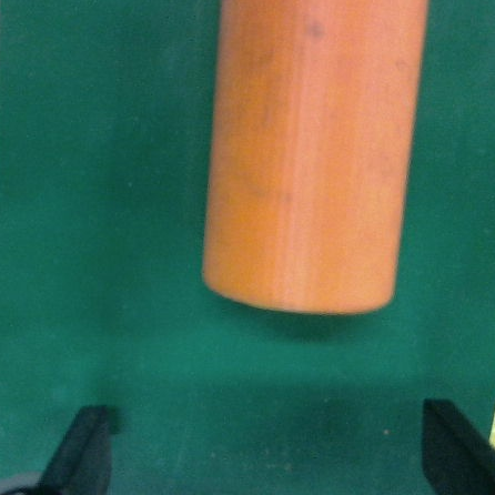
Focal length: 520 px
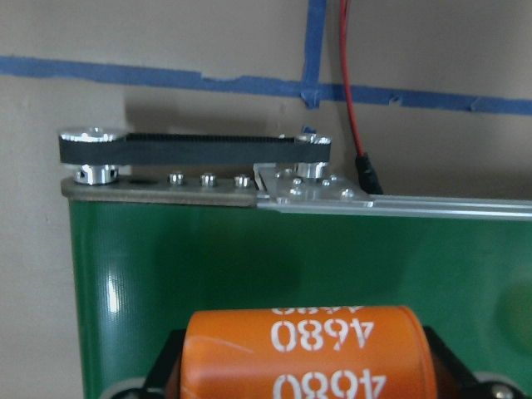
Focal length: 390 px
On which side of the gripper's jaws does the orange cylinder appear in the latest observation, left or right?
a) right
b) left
a) right
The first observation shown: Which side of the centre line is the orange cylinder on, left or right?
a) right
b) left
a) right
